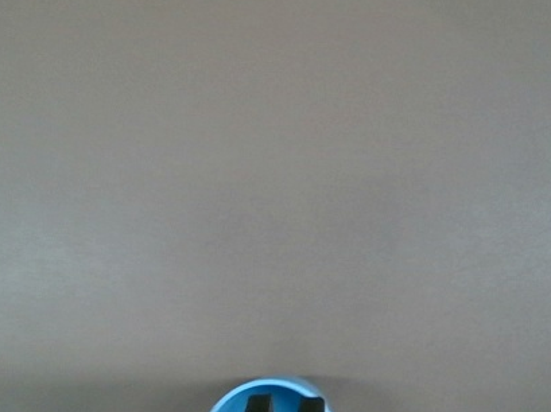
Question: What's the distance from my viewpoint to the surface at (433,50)? Tell me briefly.
Answer: From where the picture was taken, the surface at (433,50) is about 16.8 inches away.

Question: What's the distance from my viewpoint to the surface at (318,393)? Tell me briefly.
Answer: From where the picture was taken, the surface at (318,393) is about 14.8 inches away.

Question: What's the distance from my viewpoint to the surface at (236,67)? Tell me briefly.
Answer: From where the picture was taken, the surface at (236,67) is about 17.6 inches away.

Question: What's the distance from my viewpoint to the surface at (201,82)? Tell me briefly.
Answer: From where the picture was taken, the surface at (201,82) is about 17.6 inches away.

Question: What's the distance from my viewpoint to the surface at (191,400)? Tell me briefly.
Answer: From where the picture was taken, the surface at (191,400) is about 15.5 inches away.

